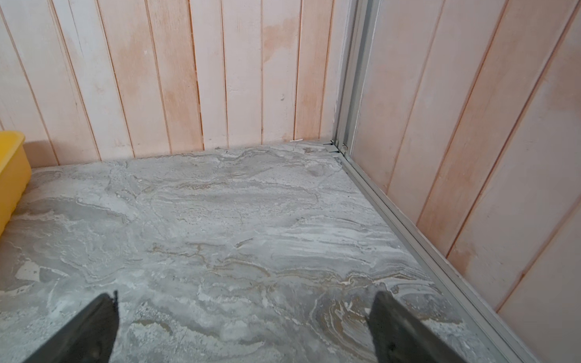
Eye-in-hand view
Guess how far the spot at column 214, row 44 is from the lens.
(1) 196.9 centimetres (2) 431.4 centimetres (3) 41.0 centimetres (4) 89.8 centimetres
3

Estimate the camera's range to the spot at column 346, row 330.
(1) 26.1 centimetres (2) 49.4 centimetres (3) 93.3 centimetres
1

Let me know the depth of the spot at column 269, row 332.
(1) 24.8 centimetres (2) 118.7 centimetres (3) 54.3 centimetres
1

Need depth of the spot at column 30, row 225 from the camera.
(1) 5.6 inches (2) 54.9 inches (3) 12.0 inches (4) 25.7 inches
3

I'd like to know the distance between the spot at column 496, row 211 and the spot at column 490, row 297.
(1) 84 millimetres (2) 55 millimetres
1

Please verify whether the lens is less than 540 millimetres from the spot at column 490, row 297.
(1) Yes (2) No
1

